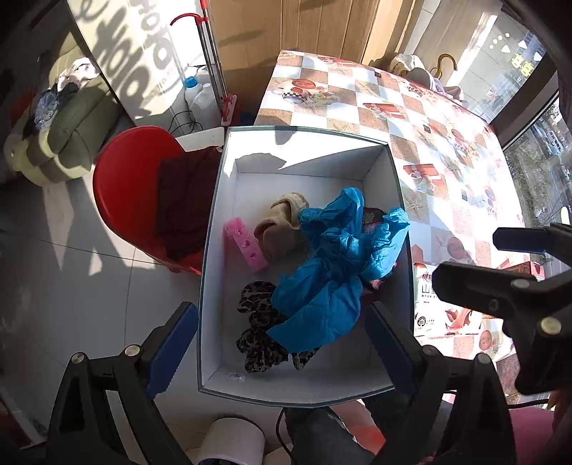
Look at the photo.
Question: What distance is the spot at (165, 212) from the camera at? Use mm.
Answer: 534

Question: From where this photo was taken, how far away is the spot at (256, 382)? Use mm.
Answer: 196

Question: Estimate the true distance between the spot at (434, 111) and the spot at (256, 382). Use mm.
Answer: 691

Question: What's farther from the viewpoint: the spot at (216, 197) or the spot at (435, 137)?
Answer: spot at (435, 137)

